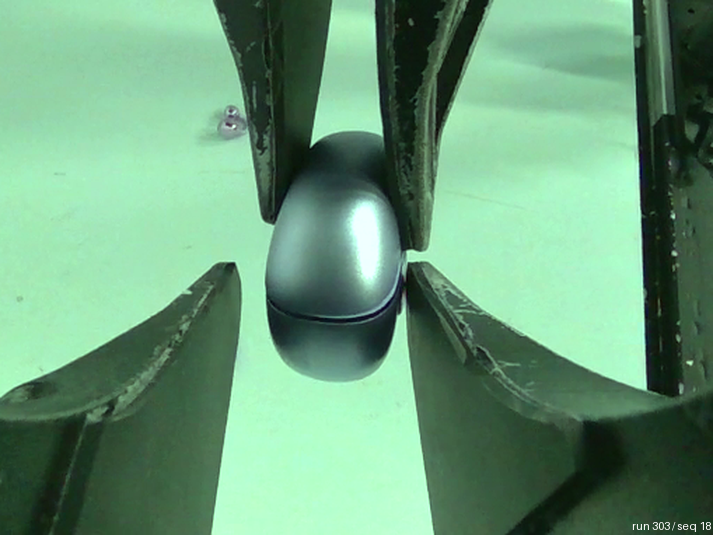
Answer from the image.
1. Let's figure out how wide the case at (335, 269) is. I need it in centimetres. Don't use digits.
three centimetres
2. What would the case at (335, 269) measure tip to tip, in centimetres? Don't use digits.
five centimetres
